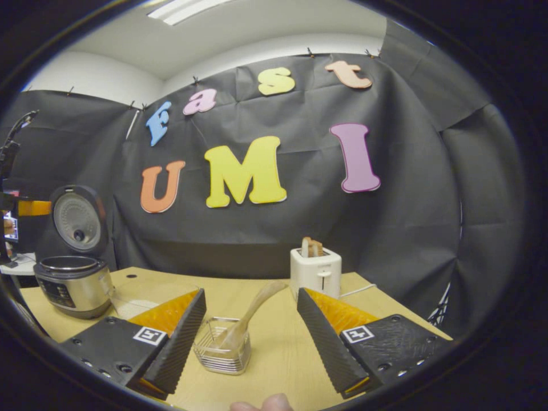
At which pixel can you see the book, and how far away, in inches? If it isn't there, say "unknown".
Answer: unknown
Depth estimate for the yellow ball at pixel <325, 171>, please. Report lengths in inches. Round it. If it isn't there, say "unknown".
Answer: unknown
What's the distance to the toaster at pixel <315, 273> from the camera position, in inches? Round it. If it isn't there, say "unknown".
Answer: about 17 inches
